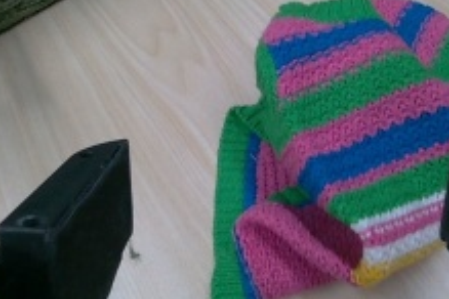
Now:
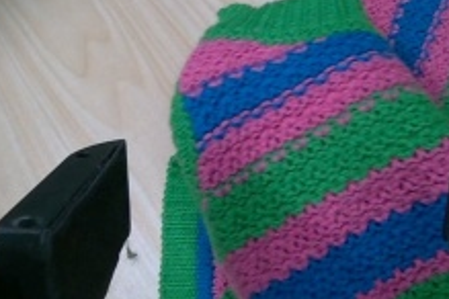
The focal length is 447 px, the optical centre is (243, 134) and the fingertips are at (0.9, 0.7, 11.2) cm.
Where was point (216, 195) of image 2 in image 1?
[288, 101]
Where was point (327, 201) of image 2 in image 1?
[357, 107]
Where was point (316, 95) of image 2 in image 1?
[351, 50]
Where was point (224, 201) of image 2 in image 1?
[292, 105]
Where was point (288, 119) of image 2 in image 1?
[332, 63]
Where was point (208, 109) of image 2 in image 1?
[284, 52]
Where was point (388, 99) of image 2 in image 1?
[394, 55]
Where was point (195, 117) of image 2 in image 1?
[276, 56]
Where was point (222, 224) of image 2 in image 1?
[290, 119]
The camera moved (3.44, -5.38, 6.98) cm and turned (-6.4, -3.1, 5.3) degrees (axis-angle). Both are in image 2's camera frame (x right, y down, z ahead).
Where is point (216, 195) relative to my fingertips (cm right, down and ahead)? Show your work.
Same point in image 1: (288, 101)
Lens distortion: small
Without the rotation = (288, 101) rotated by (6.4, 3.1, -5.3) degrees = (308, 45)
Parallax in y = 45 - 195 = -150 px
Pixels from centre = 45 - 134 = -89 px
Depth = (focal length * move down - pixels from centre * move ahead) / parallax = (447 * (-5.38) - (-89) * 6.98) / (-150) = (-2404.86 - (-621.22)) / (-150) = -1783.64 / (-150) = 11.9 cm
Right of the camera = (x - centre x) * depth / focal length = (216 - 243) * 11.9 / 447 = -0.7 cm
Down from the camera = (y - centre y) * depth / focal length = (195 - 134) * 11.9 / 447 = 1.6 cm
From the fingertips = (right, down, depth) - fingertips = (-0.7, 1.6, 11.9) - (0.9, 0.7, 11.2) = (-1.6, 0.9, 0.7) cm
If I closed now, would that point be between the fingertips? maybe
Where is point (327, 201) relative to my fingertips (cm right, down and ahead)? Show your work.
Same point in image 1: (357, 107)
Lens distortion: small
Without the rotation = (357, 107) rotated by (6.4, 3.1, -5.3) degrees = (380, 44)
Parallax in y = 44 - 201 = -157 px
Pixels from centre = 44 - 134 = -90 px
Depth = (focal length * move down - pixels from centre * move ahead) / parallax = (447 * (-5.38) - (-90) * 6.98) / (-157) = (-2404.86 - (-628.2)) / (-157) = -1776.66 / (-157) = 11.3 cm
Right of the camera = (x - centre x) * depth / focal length = (327 - 243) * 11.3 / 447 = 2.1 cm
Down from the camera = (y - centre y) * depth / focal length = (201 - 134) * 11.3 / 447 = 1.7 cm
From the fingertips = (right, down, depth) - fingertips = (2.1, 1.7, 11.3) - (0.9, 0.7, 11.2) = (1.2, 1.0, 0.1) cm
If I closed now, would that point be between the fingertips? yes
